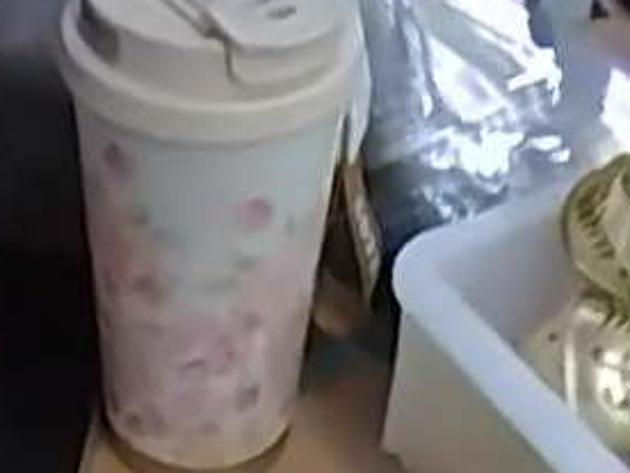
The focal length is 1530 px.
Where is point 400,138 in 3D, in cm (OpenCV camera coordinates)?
(3.4, -3.9, 61.5)

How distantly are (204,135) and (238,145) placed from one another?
0.011 meters

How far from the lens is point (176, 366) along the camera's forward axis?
489 mm

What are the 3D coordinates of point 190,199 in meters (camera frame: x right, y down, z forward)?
(-0.036, -0.010, 0.439)

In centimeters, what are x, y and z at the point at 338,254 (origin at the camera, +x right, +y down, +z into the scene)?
(0.8, 0.6, 53.6)

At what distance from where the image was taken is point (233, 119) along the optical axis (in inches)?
16.59

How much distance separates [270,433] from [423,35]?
166 millimetres

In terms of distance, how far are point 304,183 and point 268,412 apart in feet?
0.316

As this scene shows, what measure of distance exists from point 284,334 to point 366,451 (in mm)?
74

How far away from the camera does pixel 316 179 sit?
45.4 centimetres

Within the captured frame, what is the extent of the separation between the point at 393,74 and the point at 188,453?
170 millimetres

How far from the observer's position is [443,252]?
0.490 meters

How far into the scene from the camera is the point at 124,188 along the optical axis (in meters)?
0.441

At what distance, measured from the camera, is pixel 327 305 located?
541mm

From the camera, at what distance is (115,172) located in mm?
440

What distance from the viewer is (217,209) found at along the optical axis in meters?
0.444

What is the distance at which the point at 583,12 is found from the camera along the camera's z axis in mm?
783

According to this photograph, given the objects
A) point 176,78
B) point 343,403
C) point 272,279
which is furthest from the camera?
point 343,403

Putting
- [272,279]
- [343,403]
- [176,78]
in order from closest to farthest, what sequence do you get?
[176,78]
[272,279]
[343,403]

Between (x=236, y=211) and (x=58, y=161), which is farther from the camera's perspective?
(x=58, y=161)

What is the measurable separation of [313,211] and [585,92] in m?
0.382
